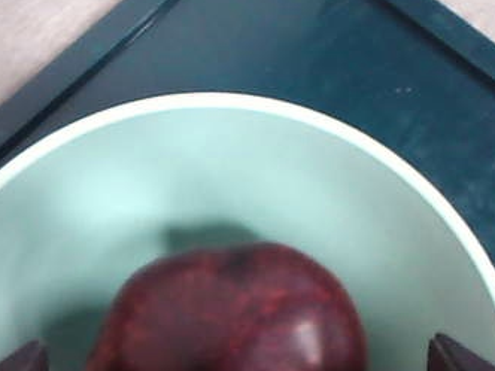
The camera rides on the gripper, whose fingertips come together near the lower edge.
1. Straight-line distance, gripper fingertips to the dark green tray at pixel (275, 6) (cm)?
13.9
2. I need to line up with the bowl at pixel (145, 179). How far sideways (cm)? Positive means right.
-2.5
3. Project the fingertip-to-bowl vector onto the approach axis: how long is it (cm)?
5.4
4. My camera shows the bowl; should I move up or down in this frame to point straight at it?
up
